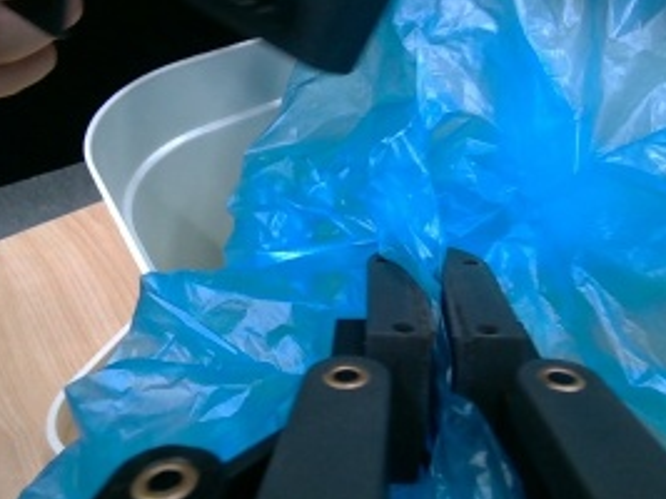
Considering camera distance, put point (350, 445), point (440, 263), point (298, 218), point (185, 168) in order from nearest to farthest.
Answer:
point (350, 445)
point (440, 263)
point (298, 218)
point (185, 168)

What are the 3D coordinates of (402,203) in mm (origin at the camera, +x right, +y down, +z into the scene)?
(16, -10, 121)

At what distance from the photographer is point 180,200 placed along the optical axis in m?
0.175

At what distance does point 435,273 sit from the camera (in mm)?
101

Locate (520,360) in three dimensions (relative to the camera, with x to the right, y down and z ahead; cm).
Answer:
(2.7, 1.6, 7.6)

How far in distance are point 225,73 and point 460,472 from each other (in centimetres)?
13.5

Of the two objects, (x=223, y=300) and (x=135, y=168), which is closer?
(x=223, y=300)

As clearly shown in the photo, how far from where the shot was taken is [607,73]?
0.177 meters

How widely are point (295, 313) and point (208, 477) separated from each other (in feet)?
0.212

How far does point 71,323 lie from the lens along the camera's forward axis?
1.543ft

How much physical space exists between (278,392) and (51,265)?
0.480 meters

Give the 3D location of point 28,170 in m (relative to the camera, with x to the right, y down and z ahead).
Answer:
(-0.695, -0.180, 1.298)

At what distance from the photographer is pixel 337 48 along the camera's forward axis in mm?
123

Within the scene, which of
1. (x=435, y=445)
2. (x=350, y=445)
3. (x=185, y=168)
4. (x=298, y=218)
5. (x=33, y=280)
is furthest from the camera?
(x=33, y=280)

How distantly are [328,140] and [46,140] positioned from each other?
4.291 feet

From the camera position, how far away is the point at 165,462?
60 millimetres

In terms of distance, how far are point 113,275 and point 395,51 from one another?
420 mm

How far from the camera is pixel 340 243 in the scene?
0.132 metres

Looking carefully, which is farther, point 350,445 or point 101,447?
point 101,447

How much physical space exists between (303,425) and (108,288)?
1.558 feet

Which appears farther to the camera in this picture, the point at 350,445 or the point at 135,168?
the point at 135,168

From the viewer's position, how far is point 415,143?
0.447ft

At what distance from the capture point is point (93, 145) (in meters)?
0.137
